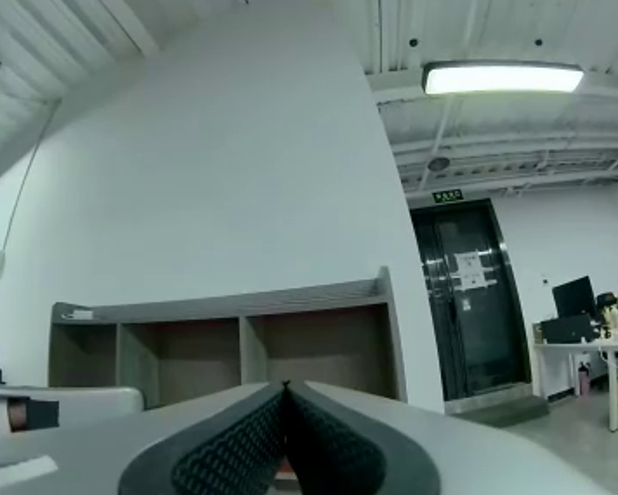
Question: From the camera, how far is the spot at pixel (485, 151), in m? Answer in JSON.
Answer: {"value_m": 2.3}

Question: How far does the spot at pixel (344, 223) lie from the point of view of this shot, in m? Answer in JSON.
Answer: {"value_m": 0.6}

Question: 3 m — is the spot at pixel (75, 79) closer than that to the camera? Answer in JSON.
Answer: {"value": true}

